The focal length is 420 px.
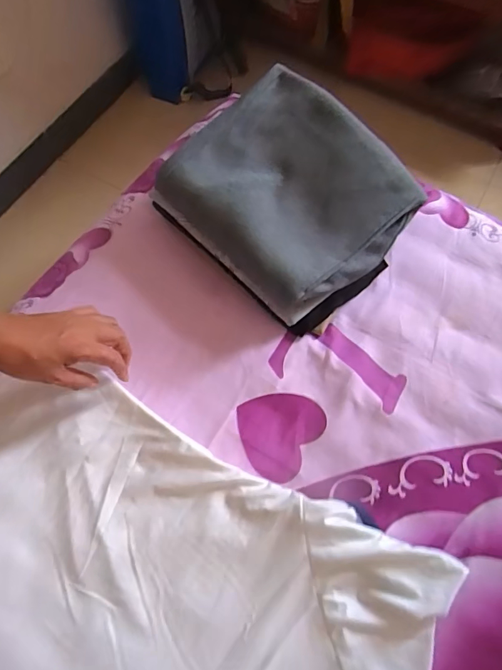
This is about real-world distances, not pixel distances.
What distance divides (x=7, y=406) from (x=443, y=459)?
1.761 ft

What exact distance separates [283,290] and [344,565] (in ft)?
1.045

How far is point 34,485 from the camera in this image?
499mm

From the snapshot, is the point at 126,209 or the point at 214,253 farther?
the point at 126,209

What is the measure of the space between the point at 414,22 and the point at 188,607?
4.754 ft

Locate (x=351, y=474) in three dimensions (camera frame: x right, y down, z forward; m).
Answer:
(0.122, 0.170, 0.511)

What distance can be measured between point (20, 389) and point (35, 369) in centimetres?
11.8

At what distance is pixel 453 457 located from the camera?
515mm

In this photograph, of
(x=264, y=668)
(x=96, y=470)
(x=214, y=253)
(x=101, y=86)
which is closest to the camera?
(x=264, y=668)

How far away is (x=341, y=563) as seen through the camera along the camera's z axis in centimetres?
46.3

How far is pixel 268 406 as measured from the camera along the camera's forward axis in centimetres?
53.6

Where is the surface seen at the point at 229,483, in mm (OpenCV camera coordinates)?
(-25, 174, 494)

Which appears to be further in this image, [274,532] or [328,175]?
[328,175]

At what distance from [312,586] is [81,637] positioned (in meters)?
0.255

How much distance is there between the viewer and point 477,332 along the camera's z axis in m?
0.572

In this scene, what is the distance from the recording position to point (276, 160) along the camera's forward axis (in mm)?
540

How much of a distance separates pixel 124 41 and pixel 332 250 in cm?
111.9

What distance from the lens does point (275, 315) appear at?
0.566 m

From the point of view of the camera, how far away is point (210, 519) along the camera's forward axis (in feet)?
1.602

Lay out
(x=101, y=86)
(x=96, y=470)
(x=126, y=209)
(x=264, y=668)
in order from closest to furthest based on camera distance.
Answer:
(x=264, y=668)
(x=96, y=470)
(x=126, y=209)
(x=101, y=86)

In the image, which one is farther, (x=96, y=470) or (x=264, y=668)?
(x=96, y=470)

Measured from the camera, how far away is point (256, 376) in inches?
21.58

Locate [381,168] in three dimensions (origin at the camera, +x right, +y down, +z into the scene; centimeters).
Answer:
(16.0, -20.4, 51.5)
